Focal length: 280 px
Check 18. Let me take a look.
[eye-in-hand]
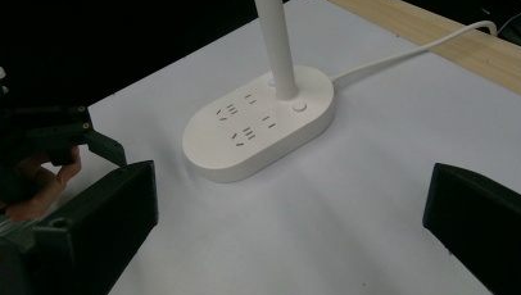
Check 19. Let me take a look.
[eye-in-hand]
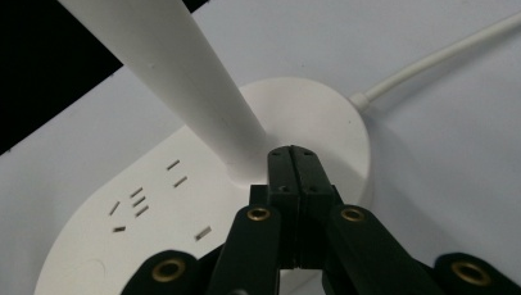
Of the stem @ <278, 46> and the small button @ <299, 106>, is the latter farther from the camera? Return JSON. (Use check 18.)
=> {"estimate": true}
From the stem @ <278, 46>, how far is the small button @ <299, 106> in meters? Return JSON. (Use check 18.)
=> {"estimate_m": 0.069}
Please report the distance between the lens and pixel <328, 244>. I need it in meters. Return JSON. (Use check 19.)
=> {"estimate_m": 0.069}
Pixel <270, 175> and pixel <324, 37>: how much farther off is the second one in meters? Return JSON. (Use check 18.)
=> {"estimate_m": 0.118}
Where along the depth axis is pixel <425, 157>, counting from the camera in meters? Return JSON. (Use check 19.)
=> {"estimate_m": 0.134}
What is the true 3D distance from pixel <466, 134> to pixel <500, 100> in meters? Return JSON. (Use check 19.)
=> {"estimate_m": 0.025}
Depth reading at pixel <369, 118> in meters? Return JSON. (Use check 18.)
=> {"estimate_m": 0.307}
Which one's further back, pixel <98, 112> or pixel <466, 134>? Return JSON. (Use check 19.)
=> {"estimate": "pixel <98, 112>"}
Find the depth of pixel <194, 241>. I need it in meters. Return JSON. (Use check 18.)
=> {"estimate_m": 0.270}
